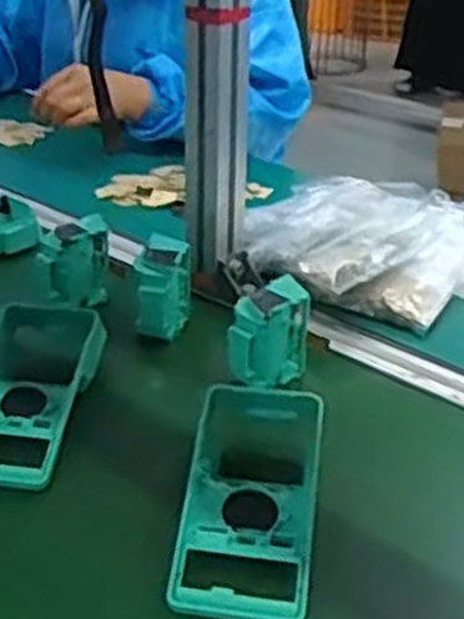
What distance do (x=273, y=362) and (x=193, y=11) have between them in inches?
12.00

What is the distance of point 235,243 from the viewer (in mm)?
920

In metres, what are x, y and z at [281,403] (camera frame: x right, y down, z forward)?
(0.035, 0.068, 0.695)

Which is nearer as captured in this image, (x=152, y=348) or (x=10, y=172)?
(x=152, y=348)

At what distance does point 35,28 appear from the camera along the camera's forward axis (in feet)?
5.084

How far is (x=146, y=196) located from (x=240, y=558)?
24.61 inches

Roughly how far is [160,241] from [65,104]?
0.399 metres

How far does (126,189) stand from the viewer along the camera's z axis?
1167 mm

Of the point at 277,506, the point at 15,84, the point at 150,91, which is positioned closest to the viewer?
the point at 277,506

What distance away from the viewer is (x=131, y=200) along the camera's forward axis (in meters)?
1.142

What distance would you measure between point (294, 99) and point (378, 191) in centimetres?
42.1

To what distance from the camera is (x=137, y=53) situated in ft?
4.294

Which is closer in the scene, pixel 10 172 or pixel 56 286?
pixel 56 286

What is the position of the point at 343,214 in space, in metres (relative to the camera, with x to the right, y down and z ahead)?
(0.104, -0.090, 0.903)

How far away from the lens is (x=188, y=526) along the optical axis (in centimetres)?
59.3

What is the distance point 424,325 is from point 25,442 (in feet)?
1.199

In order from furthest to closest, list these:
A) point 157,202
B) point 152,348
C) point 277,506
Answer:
1. point 157,202
2. point 152,348
3. point 277,506

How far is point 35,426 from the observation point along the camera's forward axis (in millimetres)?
693

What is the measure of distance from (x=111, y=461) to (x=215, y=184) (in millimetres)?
305

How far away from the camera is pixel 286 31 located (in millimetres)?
1313

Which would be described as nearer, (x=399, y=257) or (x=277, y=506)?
(x=277, y=506)

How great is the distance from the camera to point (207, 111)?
0.837 metres

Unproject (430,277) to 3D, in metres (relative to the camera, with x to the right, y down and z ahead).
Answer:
(0.184, -0.030, 0.904)
